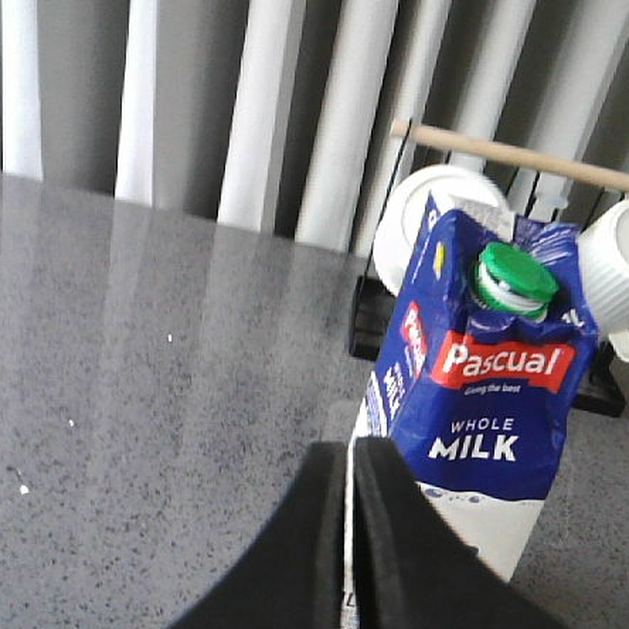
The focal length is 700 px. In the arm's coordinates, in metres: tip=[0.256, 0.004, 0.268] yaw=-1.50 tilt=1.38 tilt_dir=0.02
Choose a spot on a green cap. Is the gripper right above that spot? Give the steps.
Green cap: at (513, 278)
Where the gripper would land: below the picture
Offset right in the picture ≈ 0.058 m
Offset up in the picture ≈ 0.130 m
Picture right, in the arm's axes = (cos(yaw), sin(yaw)) = (cos(-1.50), sin(-1.50)) = (0.071, -0.997)
Picture up, in the arm's axes = (-sin(yaw), cos(yaw)) = (0.997, 0.071)
Move = offset right × picture right + offset up × picture up = 0.058 × (0.071, -0.997) + 0.130 × (0.997, 0.071) = (0.134, -0.049) m
Target = tip + move = (0.256, 0.004) + (0.134, -0.049) = (0.390, -0.045) m
Length of the move = √(0.134² + (-0.049)²) = 0.143 m
Lined up (within 0.02 m)? 0.143 ≥ 0.02, so no
